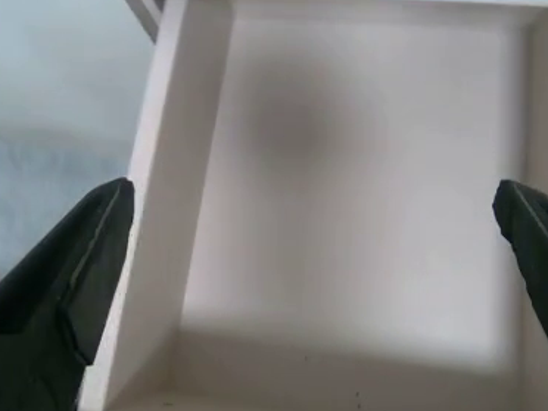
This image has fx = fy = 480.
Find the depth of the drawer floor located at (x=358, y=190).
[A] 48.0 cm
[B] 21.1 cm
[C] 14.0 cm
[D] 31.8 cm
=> A
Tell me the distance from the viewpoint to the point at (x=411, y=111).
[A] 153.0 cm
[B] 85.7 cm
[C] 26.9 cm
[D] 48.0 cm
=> D
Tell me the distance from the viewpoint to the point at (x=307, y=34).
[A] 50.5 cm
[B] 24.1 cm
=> A
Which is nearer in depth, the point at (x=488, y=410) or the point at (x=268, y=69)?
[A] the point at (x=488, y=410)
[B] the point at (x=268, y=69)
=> A
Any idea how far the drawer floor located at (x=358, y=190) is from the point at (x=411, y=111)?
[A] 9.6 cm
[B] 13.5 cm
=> A
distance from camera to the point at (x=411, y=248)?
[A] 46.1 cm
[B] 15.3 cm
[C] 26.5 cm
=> A
